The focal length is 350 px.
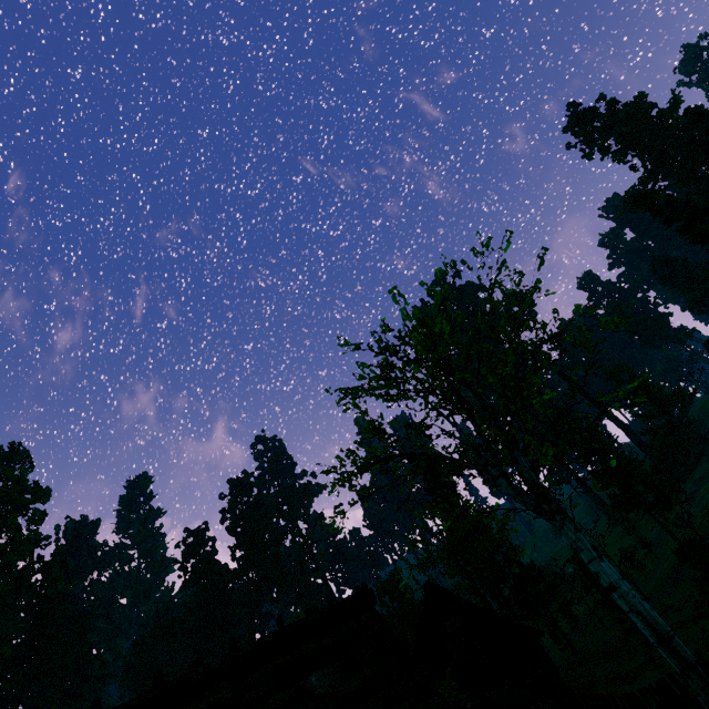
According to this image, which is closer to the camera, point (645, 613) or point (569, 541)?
point (645, 613)

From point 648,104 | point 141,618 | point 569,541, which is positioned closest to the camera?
point 569,541

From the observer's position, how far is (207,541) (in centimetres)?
6550

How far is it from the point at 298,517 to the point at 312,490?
23.6 ft

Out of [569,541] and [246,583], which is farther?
[246,583]

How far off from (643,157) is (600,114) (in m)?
9.97

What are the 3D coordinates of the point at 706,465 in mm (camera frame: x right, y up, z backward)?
(45734, -14476, -46094)

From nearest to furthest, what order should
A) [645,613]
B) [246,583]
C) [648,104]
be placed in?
[645,613], [648,104], [246,583]

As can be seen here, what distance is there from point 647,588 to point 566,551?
31.1m

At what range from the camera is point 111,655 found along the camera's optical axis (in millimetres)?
70812

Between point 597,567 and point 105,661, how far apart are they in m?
70.7

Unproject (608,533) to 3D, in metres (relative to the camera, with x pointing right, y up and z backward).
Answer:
(44.67, -31.43, -62.28)

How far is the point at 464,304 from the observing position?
78.2 meters

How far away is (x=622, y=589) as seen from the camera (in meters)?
10.0

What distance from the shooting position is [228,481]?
73.2 meters

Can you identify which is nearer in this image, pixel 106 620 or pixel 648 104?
pixel 648 104

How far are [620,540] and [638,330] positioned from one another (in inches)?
1639

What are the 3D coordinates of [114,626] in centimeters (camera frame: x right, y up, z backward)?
(-5078, -5759, -7506)

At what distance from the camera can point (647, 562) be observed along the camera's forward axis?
44.5 meters

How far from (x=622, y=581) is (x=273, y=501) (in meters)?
71.7

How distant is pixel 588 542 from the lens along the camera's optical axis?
35.8 feet

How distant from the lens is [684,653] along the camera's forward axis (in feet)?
29.6

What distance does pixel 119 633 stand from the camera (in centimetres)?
7612
